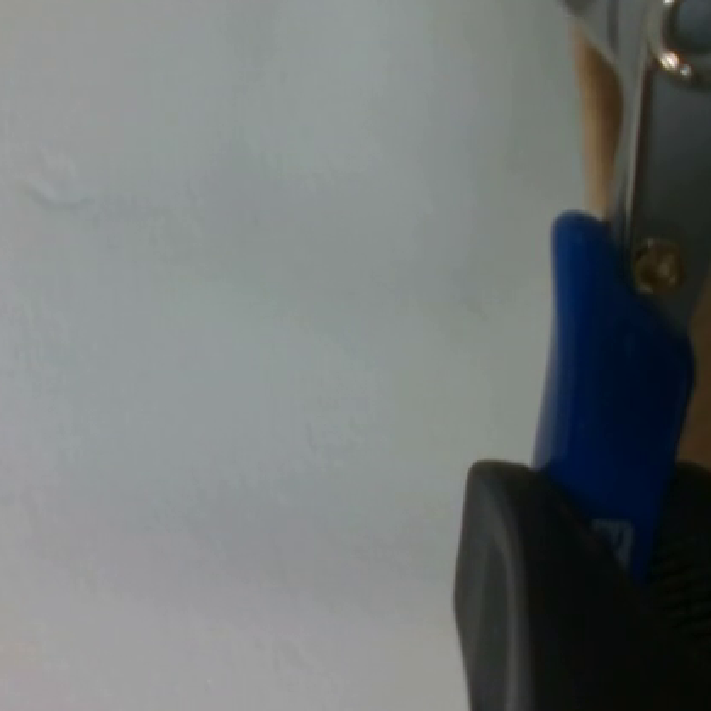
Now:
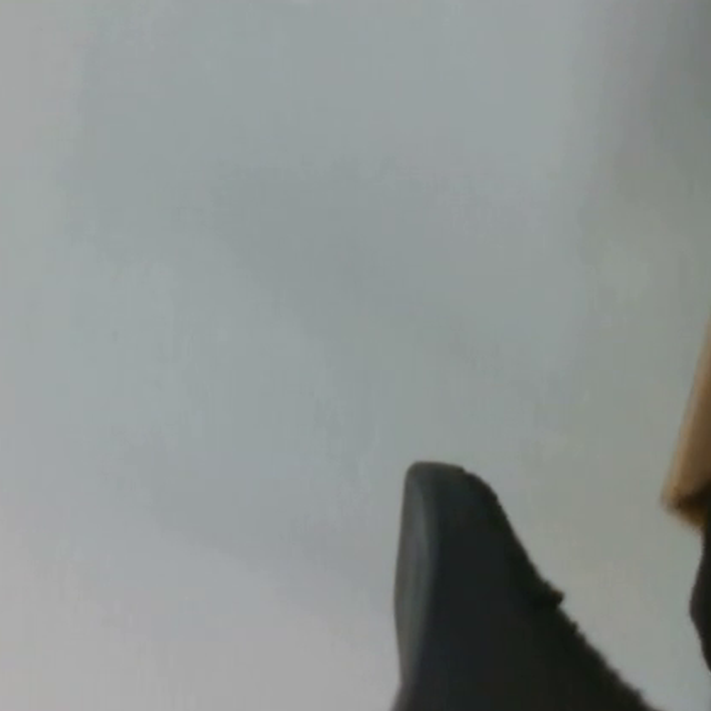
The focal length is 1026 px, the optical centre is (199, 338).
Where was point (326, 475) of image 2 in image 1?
[269, 660]
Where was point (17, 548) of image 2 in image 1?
out of view
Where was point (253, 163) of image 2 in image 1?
[89, 371]
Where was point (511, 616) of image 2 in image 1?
on the gripper
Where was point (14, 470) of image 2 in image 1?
out of view
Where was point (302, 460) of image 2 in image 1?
[237, 653]
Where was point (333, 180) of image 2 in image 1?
[180, 363]
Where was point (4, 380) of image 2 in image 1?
out of view
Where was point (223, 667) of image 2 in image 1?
out of view
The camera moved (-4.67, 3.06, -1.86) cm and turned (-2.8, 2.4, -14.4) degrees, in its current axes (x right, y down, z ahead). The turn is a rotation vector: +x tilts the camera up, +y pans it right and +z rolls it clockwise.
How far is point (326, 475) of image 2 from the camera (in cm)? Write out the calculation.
In image 1: (269, 660)
Lens distortion: small
Corrected for the turn = (269, 660) rotated by (2.8, -2.4, 14.4) degrees = (151, 608)
Parallax in x = 151 − 326 = -175 px
Pixels from centre = 151 − 199 = -48 px
Depth = (focal length × move right − pixels from centre × move ahead) / parallax = (1026 × (-4.67) − (-48) × (-1.86)) / (-175) = (-4791.42 − 89.28) / (-175) = -4880.7 / (-175) = 27.9 cm
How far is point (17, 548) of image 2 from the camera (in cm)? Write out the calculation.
In image 1: out of view, so can't triangulate
Depth ≈ 27.6 cm
